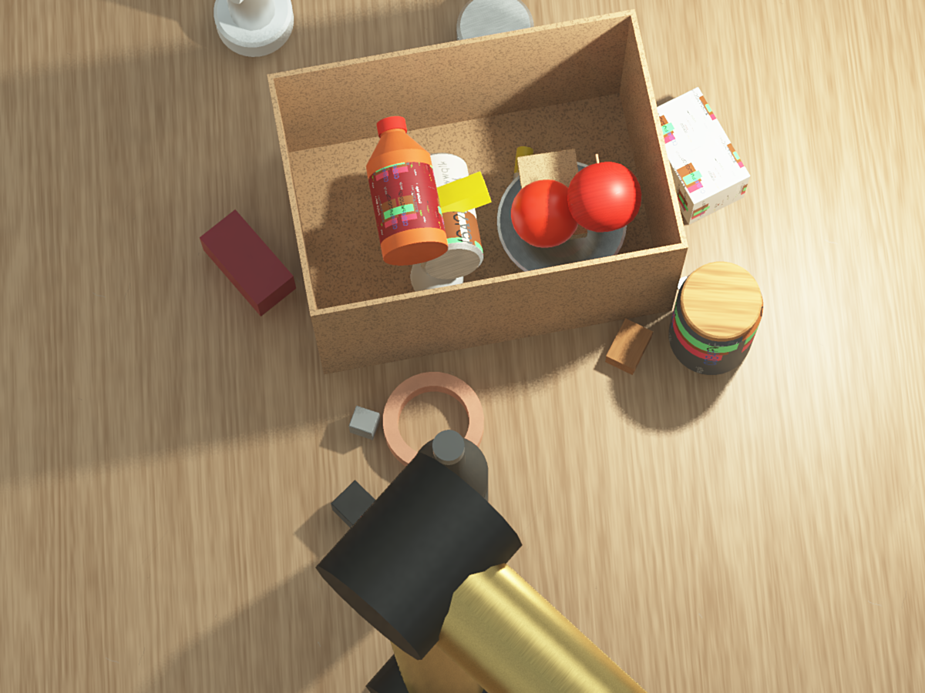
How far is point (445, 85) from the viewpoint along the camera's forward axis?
8.721ft

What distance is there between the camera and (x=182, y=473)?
8.753 feet

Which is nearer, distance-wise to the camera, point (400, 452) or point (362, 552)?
point (362, 552)

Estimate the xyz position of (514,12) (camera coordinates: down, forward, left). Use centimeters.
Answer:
(-36.7, 277.1, -5.7)

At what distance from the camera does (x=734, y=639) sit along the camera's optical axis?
8.581ft

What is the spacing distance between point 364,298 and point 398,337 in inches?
4.60

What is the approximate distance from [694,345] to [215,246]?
52.1 centimetres

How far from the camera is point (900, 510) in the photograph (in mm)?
2651

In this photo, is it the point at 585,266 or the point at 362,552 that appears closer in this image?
the point at 362,552

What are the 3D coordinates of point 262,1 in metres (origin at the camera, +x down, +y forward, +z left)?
(-0.371, 2.706, 0.215)

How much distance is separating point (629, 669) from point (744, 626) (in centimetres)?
12.8

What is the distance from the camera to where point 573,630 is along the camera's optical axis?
1917 mm

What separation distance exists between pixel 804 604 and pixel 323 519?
510 mm

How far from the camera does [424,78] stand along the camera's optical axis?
103.58 inches

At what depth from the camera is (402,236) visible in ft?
8.347

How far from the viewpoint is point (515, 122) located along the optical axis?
2.770 m

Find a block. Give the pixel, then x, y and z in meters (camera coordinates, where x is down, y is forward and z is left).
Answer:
(364, 423), at (0.081, 2.650, 0.103)

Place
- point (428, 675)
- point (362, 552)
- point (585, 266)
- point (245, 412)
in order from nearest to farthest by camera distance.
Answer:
1. point (362, 552)
2. point (428, 675)
3. point (585, 266)
4. point (245, 412)
